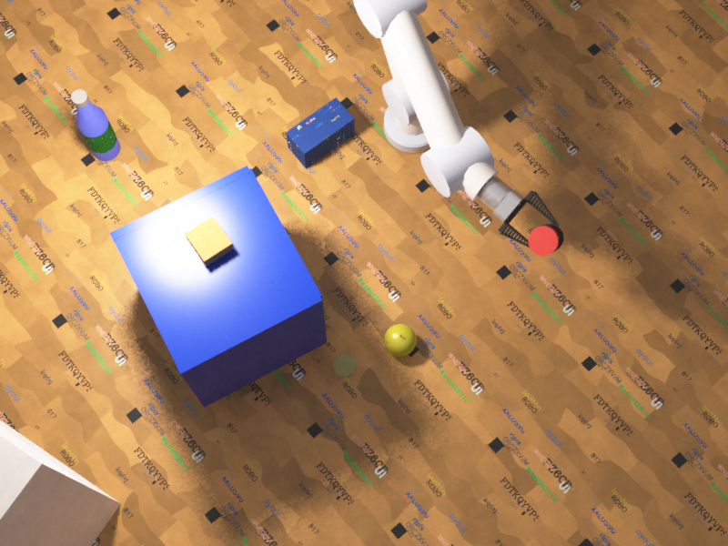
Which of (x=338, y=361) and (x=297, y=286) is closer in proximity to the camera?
(x=297, y=286)

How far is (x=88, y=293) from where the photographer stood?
2.145 meters

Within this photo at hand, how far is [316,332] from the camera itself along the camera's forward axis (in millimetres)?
2006

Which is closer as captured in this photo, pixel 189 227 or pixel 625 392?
pixel 189 227

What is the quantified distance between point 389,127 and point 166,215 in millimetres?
562

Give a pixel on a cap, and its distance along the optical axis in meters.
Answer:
(345, 365), 2.091 meters

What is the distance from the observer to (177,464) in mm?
2040

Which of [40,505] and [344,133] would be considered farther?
[344,133]

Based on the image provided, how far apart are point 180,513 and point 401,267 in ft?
2.120

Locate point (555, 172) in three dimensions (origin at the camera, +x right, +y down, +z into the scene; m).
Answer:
(0.400, -0.210, 2.234)

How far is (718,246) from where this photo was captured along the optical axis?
86.05 inches

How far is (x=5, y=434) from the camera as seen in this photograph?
70.11 inches

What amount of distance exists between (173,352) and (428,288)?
1.897ft

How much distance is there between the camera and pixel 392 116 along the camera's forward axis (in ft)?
7.328

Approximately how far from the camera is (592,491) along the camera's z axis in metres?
2.029

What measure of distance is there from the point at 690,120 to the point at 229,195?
102.2cm

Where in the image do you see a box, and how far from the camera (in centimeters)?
(320, 133), 217.6 centimeters

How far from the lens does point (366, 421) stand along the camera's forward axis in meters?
2.068

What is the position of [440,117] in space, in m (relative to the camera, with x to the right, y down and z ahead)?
(0.139, -0.281, 1.937)
